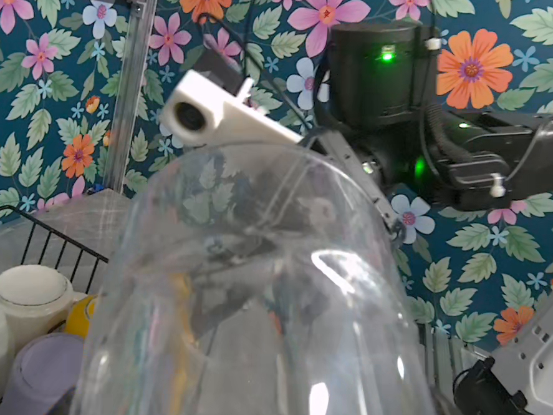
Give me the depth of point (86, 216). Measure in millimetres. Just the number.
787
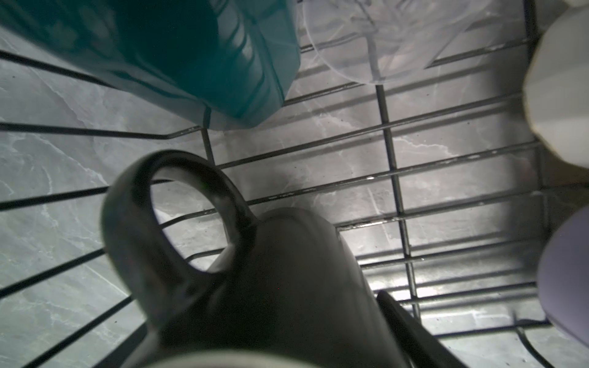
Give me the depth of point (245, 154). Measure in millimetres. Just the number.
149
